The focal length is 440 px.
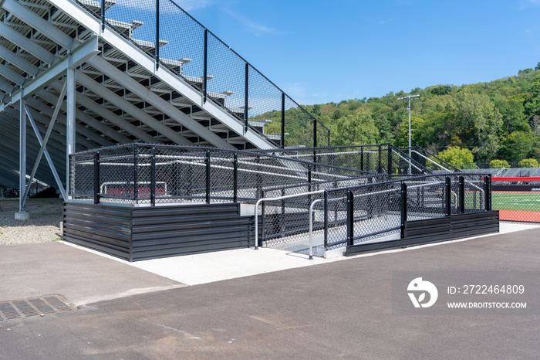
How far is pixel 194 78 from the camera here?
12656 mm

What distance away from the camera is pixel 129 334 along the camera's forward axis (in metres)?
4.05

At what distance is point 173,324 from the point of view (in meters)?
4.37

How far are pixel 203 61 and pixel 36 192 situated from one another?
1050 inches

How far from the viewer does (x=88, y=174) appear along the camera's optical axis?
1066 centimetres

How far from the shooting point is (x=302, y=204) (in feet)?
34.7

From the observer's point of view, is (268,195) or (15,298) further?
(268,195)

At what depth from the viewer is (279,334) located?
13.3 feet

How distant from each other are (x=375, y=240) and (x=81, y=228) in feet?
20.7

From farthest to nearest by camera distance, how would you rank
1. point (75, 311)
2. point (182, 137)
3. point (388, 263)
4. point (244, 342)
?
point (182, 137)
point (388, 263)
point (75, 311)
point (244, 342)

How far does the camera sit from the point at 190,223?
27.3 ft

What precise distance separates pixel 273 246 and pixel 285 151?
4025 mm

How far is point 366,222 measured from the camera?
892cm

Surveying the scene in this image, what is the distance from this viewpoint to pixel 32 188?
34.7 metres

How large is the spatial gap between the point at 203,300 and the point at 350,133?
247 ft

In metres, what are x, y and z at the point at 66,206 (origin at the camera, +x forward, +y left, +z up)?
(10.34, 4.79, -0.63)

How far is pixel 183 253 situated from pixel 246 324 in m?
4.09

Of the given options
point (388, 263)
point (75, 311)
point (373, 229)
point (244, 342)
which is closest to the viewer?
point (244, 342)

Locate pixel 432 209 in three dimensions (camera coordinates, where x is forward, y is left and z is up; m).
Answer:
(10.65, -3.94, -0.72)

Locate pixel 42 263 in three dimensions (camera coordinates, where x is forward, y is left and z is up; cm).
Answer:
(764, 397, -144)

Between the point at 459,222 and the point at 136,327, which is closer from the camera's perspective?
the point at 136,327

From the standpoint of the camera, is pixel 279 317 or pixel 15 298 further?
pixel 15 298

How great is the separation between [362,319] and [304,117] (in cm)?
1054
